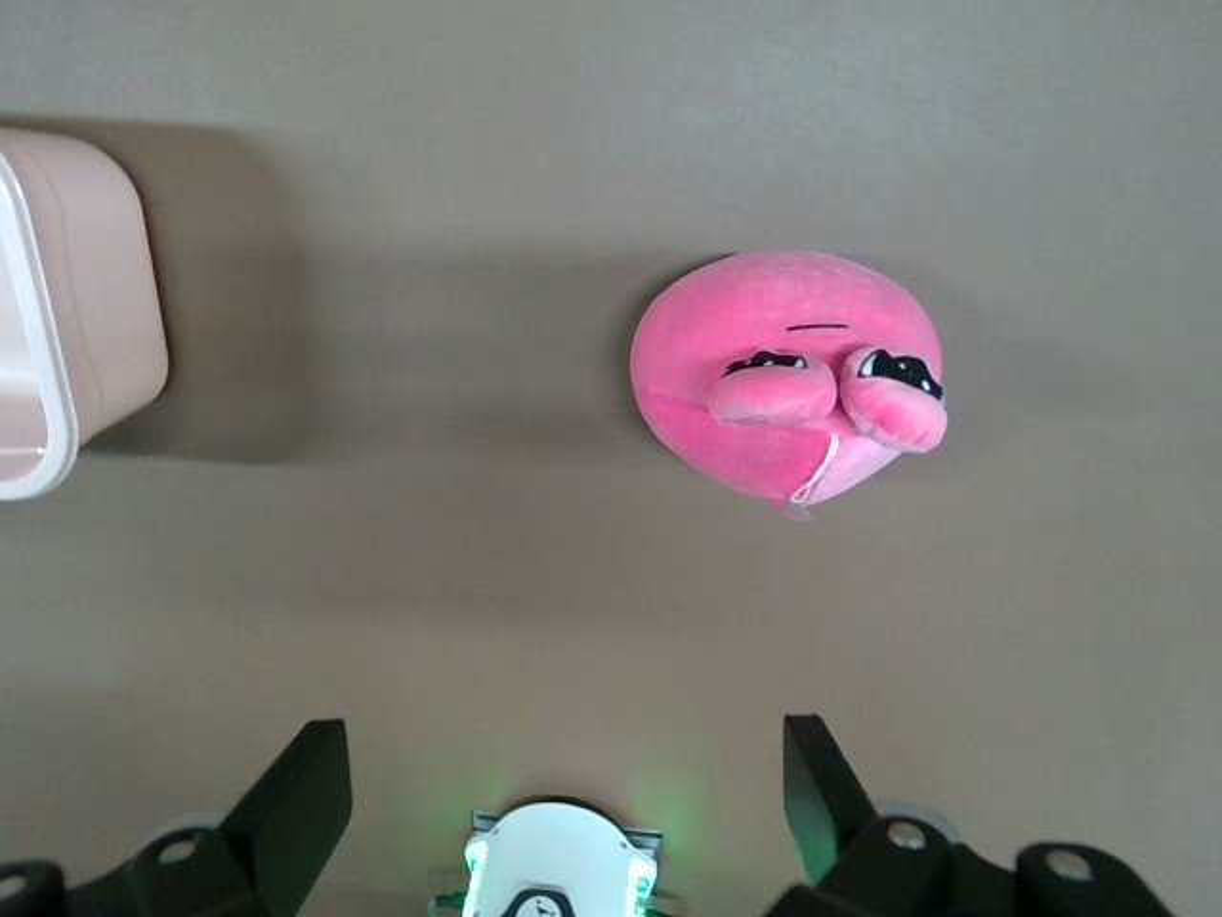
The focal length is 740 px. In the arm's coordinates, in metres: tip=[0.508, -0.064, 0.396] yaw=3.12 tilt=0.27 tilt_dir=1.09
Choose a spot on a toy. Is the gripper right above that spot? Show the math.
Toy: pixel (774, 383)
Going straight down, the gripper lands at: (654, 381)
Gap right in the image: about 0.062 m
Gap up in the image: about 0.025 m
Image right, in the arm's axes = (cos(yaw), sin(yaw)) = (cos(3.12), sin(3.12)) = (-1.000, 0.022)
Image up, in the arm's axes = (-sin(yaw), cos(yaw)) = (-0.022, -1.000)
Move = gap right * image right + gap up * image up = 0.062 * (-1.000, 0.022) + 0.025 * (-0.022, -1.000) = (-0.063, -0.024) m
New position = tip + move = (0.508, -0.064) + (-0.063, -0.024) = (0.445, -0.088) m
Distance to move = sqrt((-0.063)^2 + (-0.024)^2) = 0.067 m
Lined up (within 0.02 m)? 0.067 >= 0.02, so no
